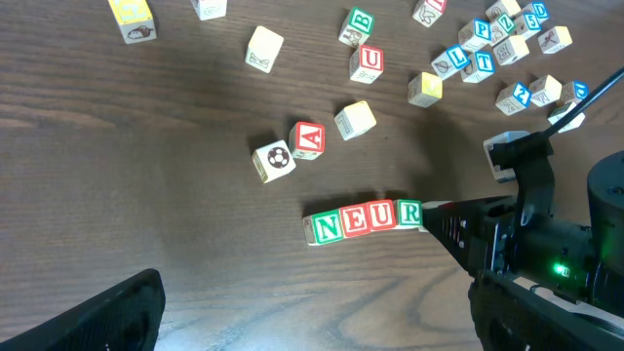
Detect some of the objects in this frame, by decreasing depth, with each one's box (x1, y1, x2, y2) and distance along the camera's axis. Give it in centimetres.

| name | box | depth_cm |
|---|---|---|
| white wooden block | [538, 26, 572, 55] | 50.3 |
| white wooden block | [548, 102, 585, 134] | 48.1 |
| white wooden block | [513, 13, 541, 40] | 48.1 |
| white wooden block | [528, 75, 563, 107] | 46.3 |
| white wooden block | [489, 14, 515, 48] | 46.2 |
| white wooden block | [493, 36, 529, 65] | 45.9 |
| white wooden block | [458, 19, 491, 53] | 43.9 |
| white wooden block | [495, 83, 531, 116] | 43.6 |
| white wooden block | [460, 52, 495, 83] | 42.7 |
| white wooden block | [432, 45, 470, 80] | 41.3 |
| white wooden block | [408, 72, 443, 108] | 38.5 |
| white wooden block | [338, 7, 374, 48] | 37.2 |
| white wooden block | [349, 45, 384, 84] | 36.3 |
| white wooden block | [334, 101, 376, 140] | 34.1 |
| white wooden block | [246, 26, 284, 73] | 32.5 |
| white wooden block | [252, 140, 295, 183] | 30.1 |
| white wooden block | [108, 0, 157, 44] | 28.8 |

